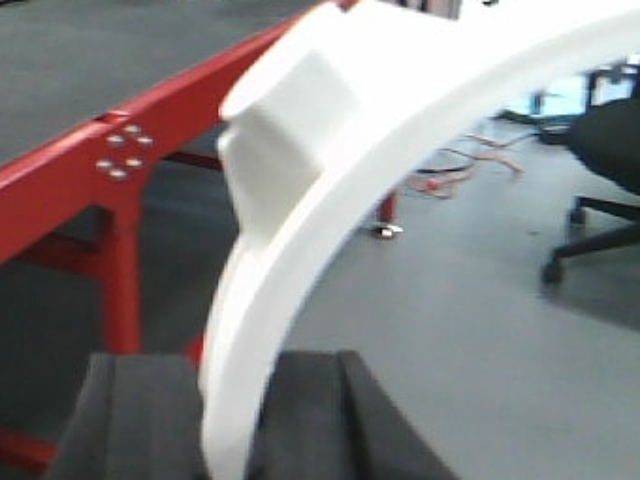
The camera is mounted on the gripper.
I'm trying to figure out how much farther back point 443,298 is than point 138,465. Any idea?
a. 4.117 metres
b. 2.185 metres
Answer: b
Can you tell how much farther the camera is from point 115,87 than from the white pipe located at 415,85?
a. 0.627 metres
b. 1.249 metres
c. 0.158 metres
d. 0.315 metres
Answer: b
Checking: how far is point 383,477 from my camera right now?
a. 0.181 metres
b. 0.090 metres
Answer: b
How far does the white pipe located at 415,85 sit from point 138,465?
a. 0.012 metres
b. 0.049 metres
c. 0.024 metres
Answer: b
